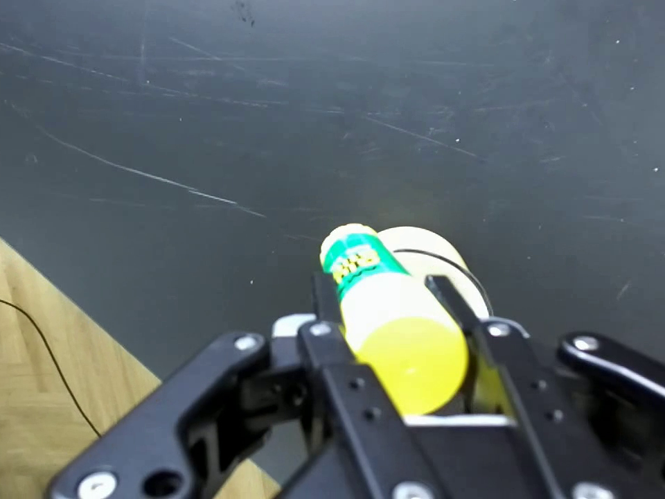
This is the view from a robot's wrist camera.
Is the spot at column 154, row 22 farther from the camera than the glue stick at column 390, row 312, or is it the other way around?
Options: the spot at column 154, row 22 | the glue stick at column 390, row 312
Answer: the spot at column 154, row 22
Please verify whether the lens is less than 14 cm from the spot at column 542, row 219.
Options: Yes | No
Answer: No
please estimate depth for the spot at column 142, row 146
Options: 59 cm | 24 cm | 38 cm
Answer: 38 cm
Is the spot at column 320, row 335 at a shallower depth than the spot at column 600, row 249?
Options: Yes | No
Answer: Yes
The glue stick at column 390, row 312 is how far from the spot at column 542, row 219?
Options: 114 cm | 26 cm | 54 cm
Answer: 26 cm
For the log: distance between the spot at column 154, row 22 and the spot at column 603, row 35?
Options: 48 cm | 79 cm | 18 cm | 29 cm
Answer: 29 cm
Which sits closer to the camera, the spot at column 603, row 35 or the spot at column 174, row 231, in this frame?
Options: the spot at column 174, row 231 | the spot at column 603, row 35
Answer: the spot at column 603, row 35
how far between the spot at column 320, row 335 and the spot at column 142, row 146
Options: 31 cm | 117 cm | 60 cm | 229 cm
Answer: 31 cm
